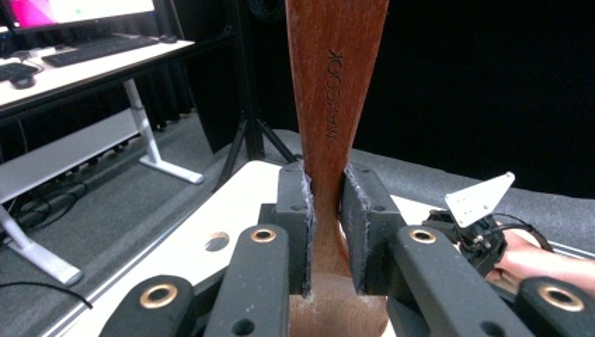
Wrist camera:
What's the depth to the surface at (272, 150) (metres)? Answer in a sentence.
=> Its depth is about 2.09 meters.
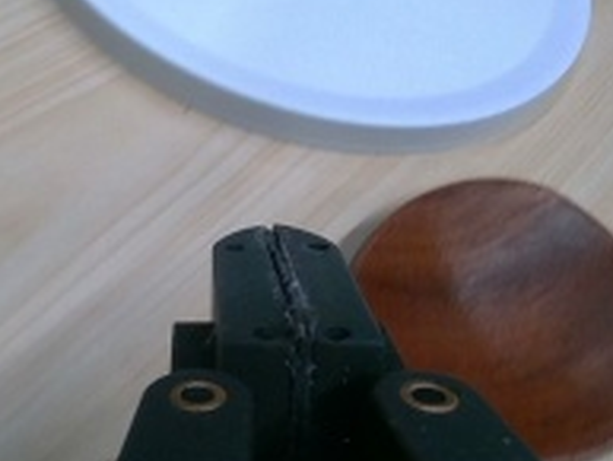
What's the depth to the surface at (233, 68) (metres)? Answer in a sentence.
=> Its depth is about 0.20 meters.
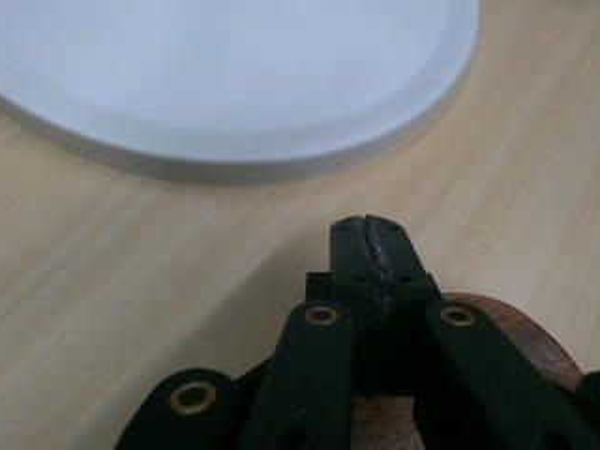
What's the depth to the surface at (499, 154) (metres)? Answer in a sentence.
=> Its depth is about 0.15 meters.
